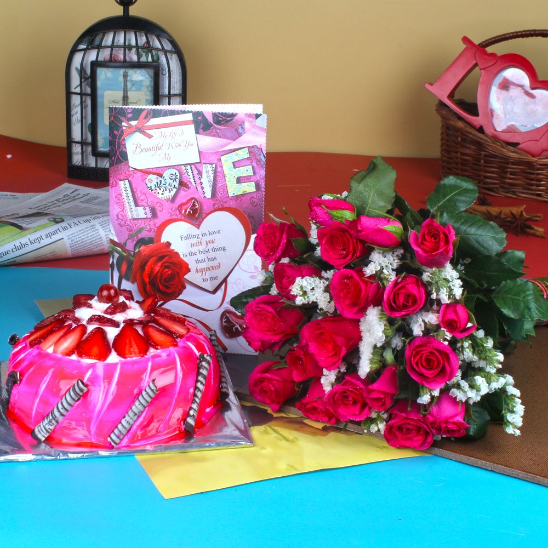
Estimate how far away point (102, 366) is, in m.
1.094
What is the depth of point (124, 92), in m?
2.191
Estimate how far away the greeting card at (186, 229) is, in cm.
125.5
